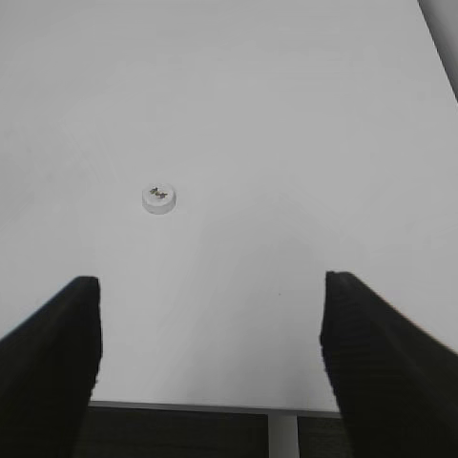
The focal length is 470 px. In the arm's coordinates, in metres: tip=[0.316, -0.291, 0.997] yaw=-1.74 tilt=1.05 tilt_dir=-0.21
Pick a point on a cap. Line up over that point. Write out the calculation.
Cap: at (158, 198)
Where the gripper would land: (186, 455)
Error right in the picture ≈ -0.030 m
Error up in the picture ≈ 0.211 m
Picture right, in the arm's axes = (cos(yaw), sin(yaw)) = (cos(-1.74), sin(-1.74)) = (-0.168, -0.986)
Picture up, in the arm's axes = (-sin(yaw), cos(yaw)) = (0.986, -0.168)
Move = error right × picture right + error up × picture up = -0.030 × (-0.168, -0.986) + 0.211 × (0.986, -0.168) = (0.213, -0.006) m
Target = tip + move = (0.316, -0.291) + (0.213, -0.006) = (0.529, -0.297) m
Distance to move = √(0.213² + (-0.006)²) = 0.213 m
Lined up to begin with (within 0.02 m)? 0.213 ≥ 0.02, so no
